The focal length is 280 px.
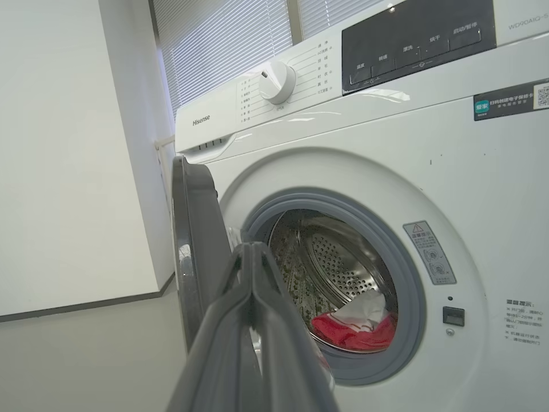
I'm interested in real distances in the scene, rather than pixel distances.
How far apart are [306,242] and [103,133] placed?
1.058 metres

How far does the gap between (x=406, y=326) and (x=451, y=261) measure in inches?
4.10

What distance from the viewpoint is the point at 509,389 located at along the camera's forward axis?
0.954 ft

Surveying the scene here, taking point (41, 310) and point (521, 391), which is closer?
point (521, 391)

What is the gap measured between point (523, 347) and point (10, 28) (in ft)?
5.993

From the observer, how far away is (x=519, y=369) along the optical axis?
0.283m

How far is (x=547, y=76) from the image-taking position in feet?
0.775

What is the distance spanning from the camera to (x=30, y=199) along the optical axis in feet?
3.965

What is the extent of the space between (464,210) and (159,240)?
1.544 meters

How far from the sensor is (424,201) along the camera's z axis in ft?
1.037

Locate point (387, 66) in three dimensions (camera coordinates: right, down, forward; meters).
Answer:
(0.120, -0.149, 0.305)

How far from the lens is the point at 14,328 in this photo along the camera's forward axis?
1.328 metres

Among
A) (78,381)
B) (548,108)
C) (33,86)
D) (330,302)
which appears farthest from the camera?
(33,86)

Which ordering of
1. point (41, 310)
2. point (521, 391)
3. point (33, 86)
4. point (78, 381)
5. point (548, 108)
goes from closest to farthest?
point (548, 108) → point (521, 391) → point (78, 381) → point (33, 86) → point (41, 310)

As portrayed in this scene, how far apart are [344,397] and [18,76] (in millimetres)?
1663

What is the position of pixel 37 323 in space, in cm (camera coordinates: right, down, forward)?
(-131.7, 66.0, 136.6)

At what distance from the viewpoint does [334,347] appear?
0.509 m

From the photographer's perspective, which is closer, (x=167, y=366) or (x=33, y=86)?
(x=167, y=366)

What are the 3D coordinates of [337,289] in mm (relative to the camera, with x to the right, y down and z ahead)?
(147, 199, 677)

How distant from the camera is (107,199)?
1263 mm

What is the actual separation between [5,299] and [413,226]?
2.043 m

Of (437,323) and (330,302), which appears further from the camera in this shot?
(330,302)

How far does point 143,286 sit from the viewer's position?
58.64 inches
